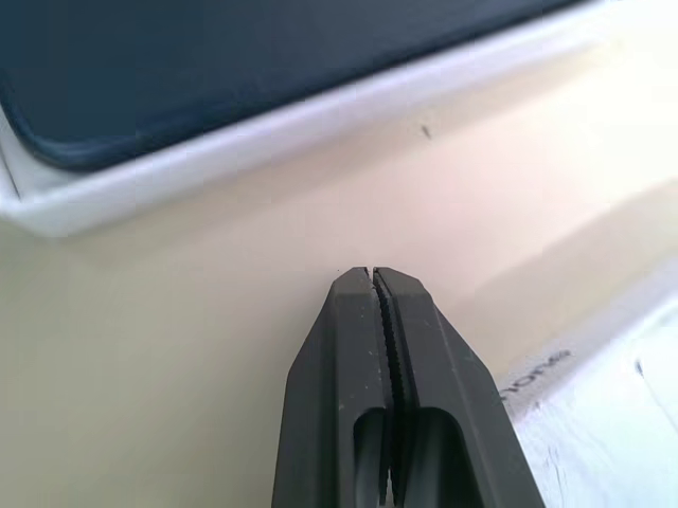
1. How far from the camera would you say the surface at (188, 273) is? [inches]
Roughly 3.8 inches from the viewpoint.
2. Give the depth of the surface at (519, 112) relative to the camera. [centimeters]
Roughly 13.1 centimeters from the viewpoint.
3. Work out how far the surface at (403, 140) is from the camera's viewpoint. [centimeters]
It's 11.6 centimeters away.
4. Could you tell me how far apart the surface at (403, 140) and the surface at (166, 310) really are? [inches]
Somewhere around 3.0 inches.
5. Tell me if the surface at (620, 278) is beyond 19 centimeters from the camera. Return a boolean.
False
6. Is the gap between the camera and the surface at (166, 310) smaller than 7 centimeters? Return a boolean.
False
